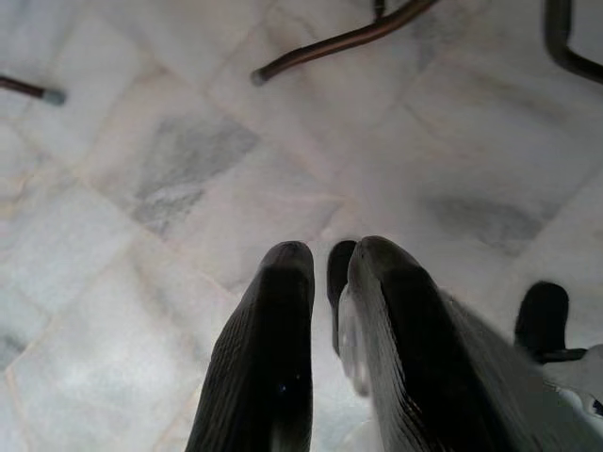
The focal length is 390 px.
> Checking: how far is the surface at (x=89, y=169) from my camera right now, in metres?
0.679 m, roughly.
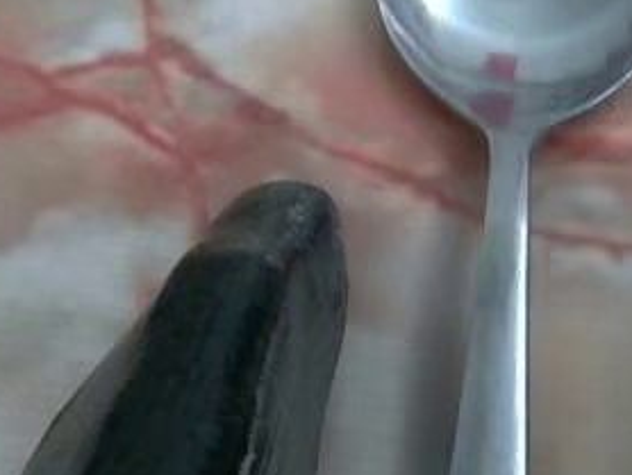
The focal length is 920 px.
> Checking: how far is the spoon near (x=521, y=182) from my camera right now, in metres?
0.102 m, roughly.
